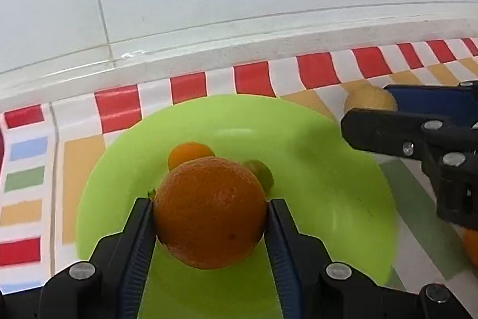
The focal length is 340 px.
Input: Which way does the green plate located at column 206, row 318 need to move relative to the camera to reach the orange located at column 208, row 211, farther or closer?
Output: closer
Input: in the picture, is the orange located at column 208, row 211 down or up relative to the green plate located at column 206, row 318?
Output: up
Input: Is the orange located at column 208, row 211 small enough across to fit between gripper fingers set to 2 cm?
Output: No
